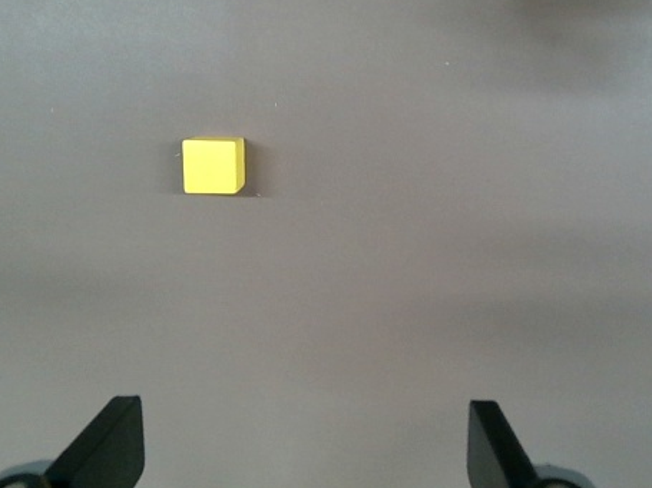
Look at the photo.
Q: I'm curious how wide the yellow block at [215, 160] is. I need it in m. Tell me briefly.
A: For the yellow block at [215, 160], the width is 0.054 m.
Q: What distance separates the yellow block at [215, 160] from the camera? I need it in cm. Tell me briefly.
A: The yellow block at [215, 160] is at a depth of 50.6 cm.
